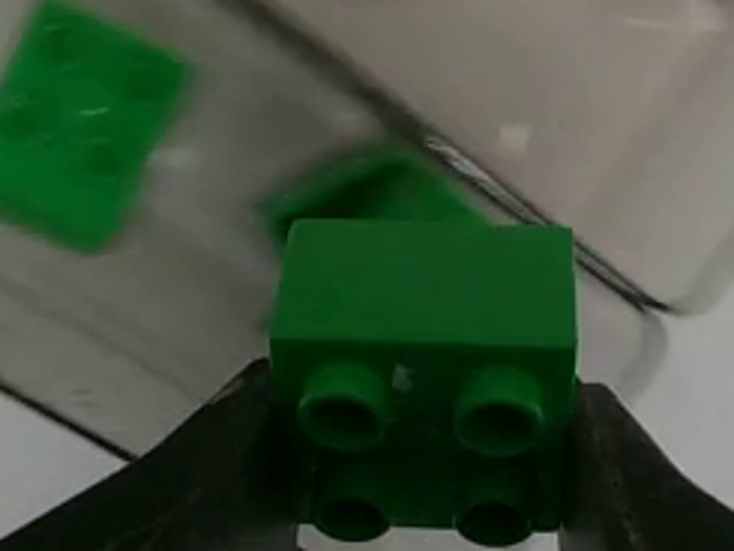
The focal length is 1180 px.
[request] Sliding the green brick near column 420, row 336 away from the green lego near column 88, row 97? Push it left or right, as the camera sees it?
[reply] right
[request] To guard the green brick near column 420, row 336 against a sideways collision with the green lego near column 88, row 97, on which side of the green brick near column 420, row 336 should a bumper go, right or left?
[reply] left
